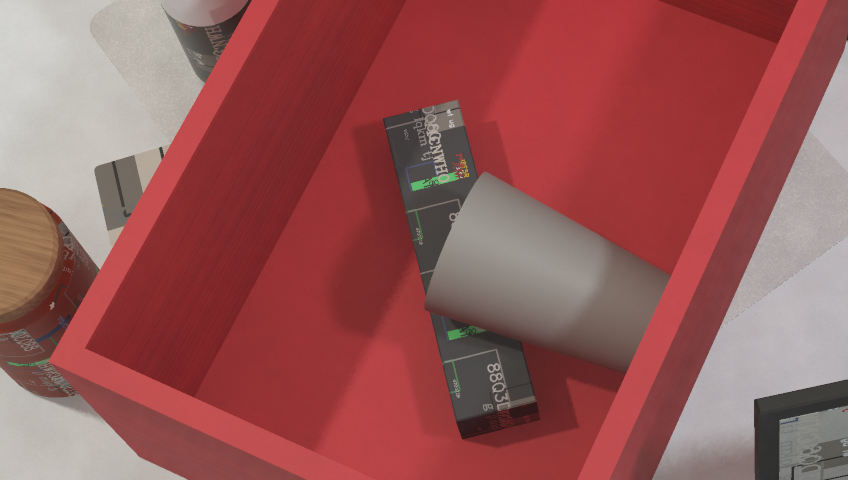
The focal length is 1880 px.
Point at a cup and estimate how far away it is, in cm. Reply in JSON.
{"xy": [543, 279], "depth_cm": 93.4}
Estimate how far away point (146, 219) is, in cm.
89.6
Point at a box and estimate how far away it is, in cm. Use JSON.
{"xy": [431, 211], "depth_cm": 102.5}
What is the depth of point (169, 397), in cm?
86.2
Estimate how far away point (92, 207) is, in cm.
109.2
